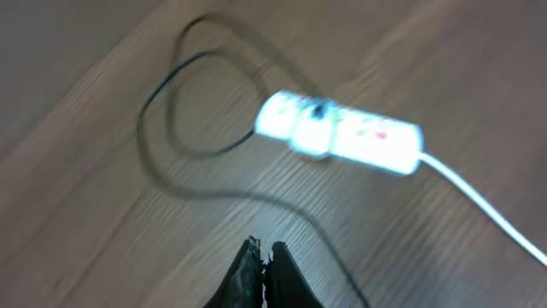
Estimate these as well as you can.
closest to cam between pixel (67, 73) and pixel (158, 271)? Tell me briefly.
Closer: pixel (158, 271)
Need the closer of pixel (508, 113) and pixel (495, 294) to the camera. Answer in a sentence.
Pixel (495, 294) is closer.
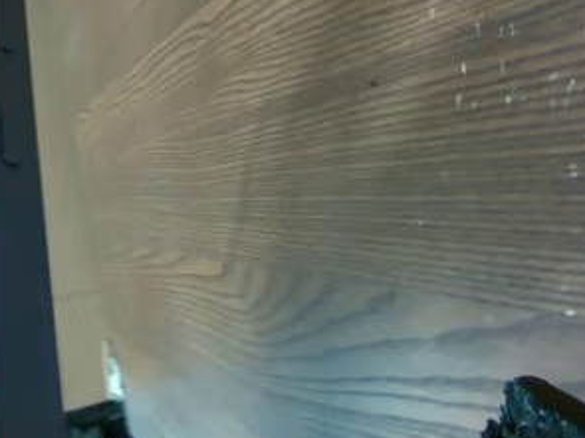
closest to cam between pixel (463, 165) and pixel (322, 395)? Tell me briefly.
Closer: pixel (463, 165)
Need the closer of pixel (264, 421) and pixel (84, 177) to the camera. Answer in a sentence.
Pixel (264, 421) is closer.
